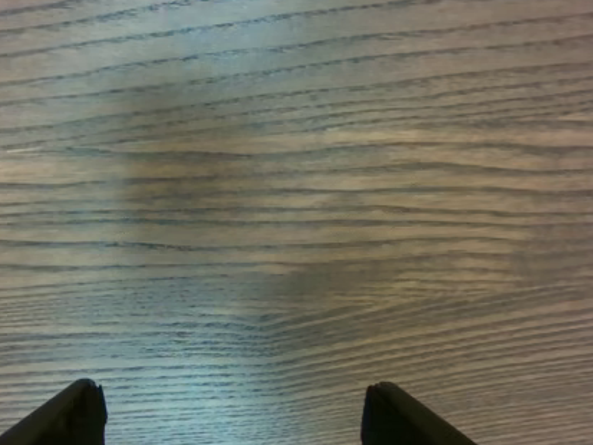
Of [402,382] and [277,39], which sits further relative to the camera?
[402,382]

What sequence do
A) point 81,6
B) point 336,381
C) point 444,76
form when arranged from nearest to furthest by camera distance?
point 81,6 < point 444,76 < point 336,381

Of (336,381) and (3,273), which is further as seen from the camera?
(336,381)

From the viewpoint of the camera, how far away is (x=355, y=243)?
193 mm

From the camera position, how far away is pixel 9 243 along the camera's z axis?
163 mm

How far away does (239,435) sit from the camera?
203 millimetres

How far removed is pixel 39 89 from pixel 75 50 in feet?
0.061

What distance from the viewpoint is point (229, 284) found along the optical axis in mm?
186

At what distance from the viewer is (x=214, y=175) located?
175 mm

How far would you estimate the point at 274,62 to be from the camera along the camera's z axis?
0.170 m

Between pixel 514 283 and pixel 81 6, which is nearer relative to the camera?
pixel 81 6

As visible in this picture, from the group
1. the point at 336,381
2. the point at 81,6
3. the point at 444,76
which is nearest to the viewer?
the point at 81,6

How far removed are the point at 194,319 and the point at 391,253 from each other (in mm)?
85

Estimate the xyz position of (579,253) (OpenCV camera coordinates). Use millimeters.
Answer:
(120, 14, 216)

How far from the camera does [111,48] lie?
0.157 metres

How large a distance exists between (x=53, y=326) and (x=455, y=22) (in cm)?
19.3

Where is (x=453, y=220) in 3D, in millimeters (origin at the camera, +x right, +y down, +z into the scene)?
(63, -1, 200)

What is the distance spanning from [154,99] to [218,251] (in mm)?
62

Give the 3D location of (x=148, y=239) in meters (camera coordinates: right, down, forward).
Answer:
(-0.057, 0.006, 0.175)

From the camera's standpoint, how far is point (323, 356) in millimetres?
202

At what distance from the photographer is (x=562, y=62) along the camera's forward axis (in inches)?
7.64

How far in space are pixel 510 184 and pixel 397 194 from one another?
0.156 feet

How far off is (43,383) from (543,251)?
218 mm
